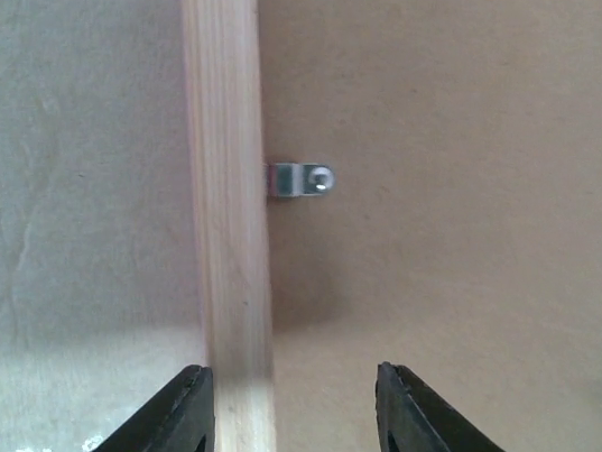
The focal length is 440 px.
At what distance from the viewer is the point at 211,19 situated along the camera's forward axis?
9.5 cm

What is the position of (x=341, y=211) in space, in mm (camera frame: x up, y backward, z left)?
(4, -119, -11)

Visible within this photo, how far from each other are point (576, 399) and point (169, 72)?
157mm

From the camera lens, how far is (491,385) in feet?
0.433

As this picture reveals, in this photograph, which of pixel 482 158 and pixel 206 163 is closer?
pixel 206 163

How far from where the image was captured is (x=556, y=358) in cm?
13.7

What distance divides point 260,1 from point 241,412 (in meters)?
0.098

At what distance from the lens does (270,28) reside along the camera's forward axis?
109mm

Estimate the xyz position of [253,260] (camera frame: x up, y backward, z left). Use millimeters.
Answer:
(-8, -98, 11)

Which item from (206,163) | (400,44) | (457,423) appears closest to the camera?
(457,423)

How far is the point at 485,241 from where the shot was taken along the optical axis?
127 millimetres

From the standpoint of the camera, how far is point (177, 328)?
0.113 meters

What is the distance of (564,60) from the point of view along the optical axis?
13.2 centimetres

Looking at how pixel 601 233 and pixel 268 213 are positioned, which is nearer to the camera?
pixel 268 213

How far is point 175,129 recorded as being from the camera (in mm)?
106

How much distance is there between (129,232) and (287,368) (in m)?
0.056

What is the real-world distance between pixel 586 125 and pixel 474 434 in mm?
113

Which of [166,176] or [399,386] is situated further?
[166,176]

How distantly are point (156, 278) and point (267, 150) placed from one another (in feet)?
0.141

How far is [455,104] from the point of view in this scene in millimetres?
125

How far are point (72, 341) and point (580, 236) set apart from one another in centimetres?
14.7

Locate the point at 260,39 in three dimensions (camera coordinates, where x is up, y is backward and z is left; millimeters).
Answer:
(46, -108, 10)

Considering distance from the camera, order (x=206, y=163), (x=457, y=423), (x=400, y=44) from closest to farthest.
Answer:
(x=457, y=423) < (x=206, y=163) < (x=400, y=44)
